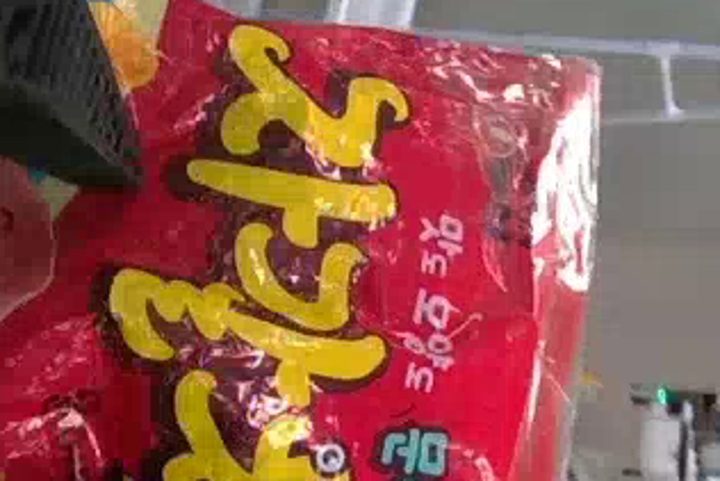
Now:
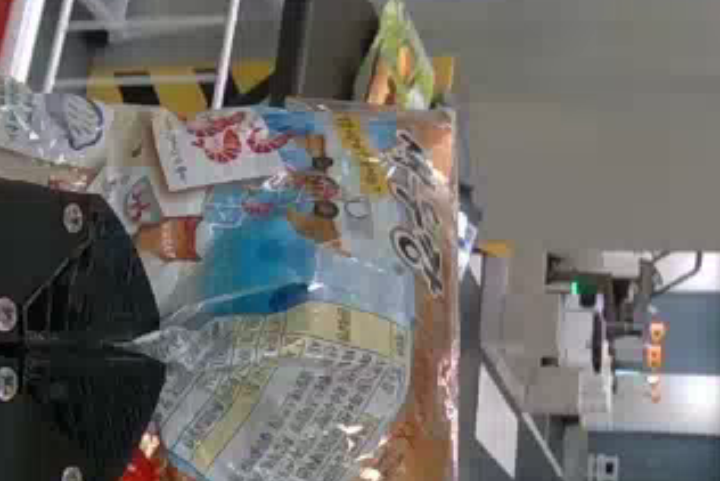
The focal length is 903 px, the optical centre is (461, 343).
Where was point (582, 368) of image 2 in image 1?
[666, 477]
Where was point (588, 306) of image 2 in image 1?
[676, 415]
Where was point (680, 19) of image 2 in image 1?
out of view
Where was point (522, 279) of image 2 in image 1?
[608, 384]
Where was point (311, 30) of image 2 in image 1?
hidden
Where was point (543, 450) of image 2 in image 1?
out of view
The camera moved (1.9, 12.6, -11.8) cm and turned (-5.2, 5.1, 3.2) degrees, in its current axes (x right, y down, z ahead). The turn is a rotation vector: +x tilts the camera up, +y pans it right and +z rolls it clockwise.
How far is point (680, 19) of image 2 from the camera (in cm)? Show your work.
Match in image 1: out of view, so can't triangulate
Depth by eye ≈ 162.3 cm
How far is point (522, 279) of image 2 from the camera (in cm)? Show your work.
Match in image 1: (608, 384)
Lens distortion: small
Corrected for the turn = (608, 384) rotated by (5.2, -5.1, -3.2) degrees = (526, 296)
Parallax in y = 296 - 279 = 17 px
Pixels from centre = 296 - 343 = -47 px
Depth = (focal length · move down - pixels from centre · move ahead) / parallax = (903 · 12.6 - (-47) · (-11.8)) / 17 = (11377.8 - 554.6) / 17 = 10823.2 / 17 = 636.7 cm
